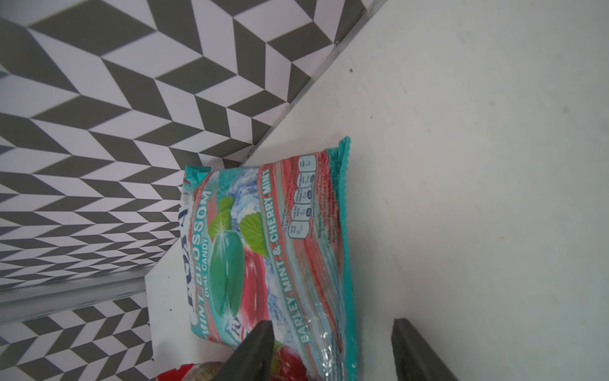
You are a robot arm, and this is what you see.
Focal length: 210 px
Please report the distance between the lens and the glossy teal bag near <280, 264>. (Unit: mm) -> 112
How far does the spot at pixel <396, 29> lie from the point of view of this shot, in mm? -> 107
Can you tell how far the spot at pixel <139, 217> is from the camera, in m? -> 0.242
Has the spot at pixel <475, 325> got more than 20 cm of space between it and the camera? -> no
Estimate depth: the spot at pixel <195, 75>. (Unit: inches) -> 5.1
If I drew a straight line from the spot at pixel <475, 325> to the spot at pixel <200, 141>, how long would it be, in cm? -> 20.3
